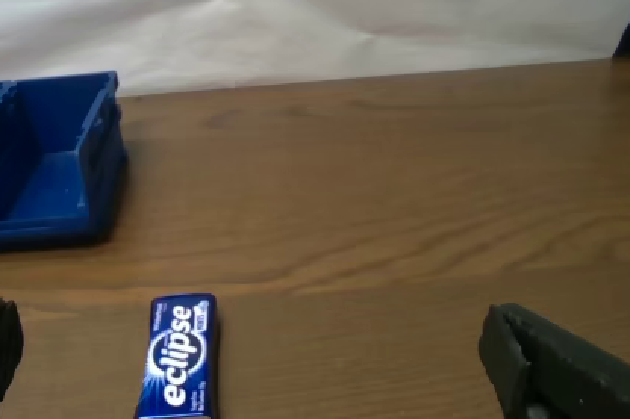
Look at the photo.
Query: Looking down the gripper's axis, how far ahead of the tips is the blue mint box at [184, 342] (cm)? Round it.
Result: about 11 cm
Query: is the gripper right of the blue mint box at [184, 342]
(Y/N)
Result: Y
